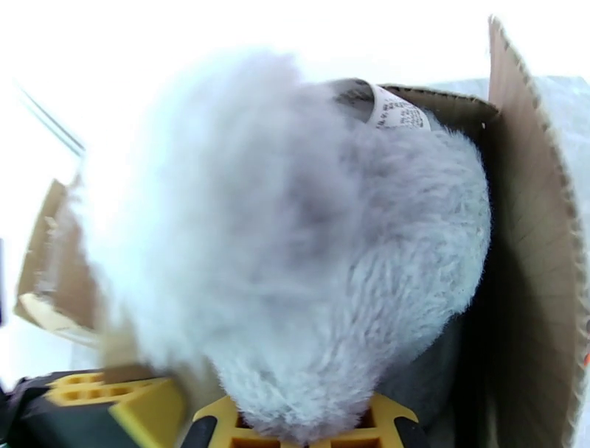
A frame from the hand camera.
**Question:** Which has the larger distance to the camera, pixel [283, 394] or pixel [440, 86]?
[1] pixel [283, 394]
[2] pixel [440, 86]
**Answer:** 2

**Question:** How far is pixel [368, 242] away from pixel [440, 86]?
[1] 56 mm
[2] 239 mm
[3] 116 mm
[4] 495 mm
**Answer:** 4

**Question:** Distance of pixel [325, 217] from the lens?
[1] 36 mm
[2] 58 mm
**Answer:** 2

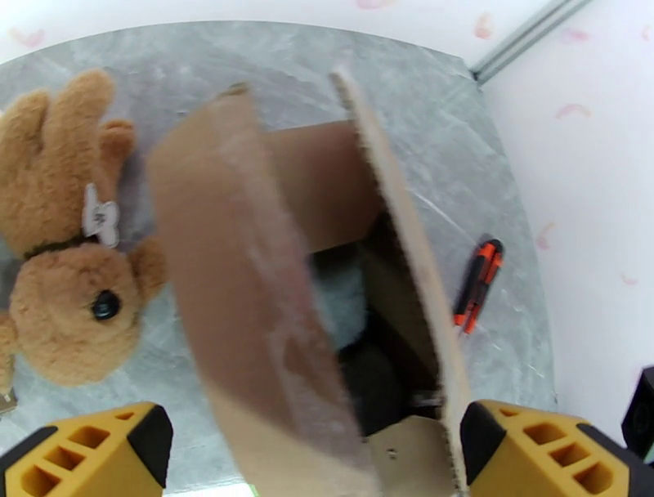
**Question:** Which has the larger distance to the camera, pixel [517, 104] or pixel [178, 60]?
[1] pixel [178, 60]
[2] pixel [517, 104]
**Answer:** 2

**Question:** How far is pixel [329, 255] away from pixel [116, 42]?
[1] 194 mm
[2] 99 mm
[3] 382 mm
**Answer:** 3

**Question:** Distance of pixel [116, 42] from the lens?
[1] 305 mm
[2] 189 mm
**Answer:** 1

